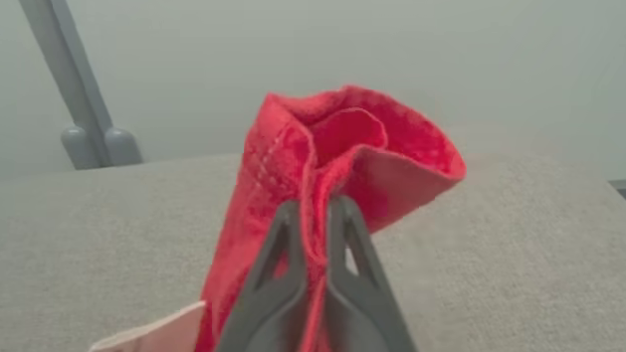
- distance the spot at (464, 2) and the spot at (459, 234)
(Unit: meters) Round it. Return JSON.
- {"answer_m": 0.38}
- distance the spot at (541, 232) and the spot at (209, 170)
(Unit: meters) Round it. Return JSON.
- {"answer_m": 0.25}
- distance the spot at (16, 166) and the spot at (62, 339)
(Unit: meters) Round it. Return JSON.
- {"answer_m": 0.56}
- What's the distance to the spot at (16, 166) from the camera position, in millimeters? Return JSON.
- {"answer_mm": 720}
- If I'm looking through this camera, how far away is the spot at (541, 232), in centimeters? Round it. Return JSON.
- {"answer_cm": 32}
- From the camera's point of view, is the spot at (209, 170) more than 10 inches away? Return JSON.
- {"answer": true}
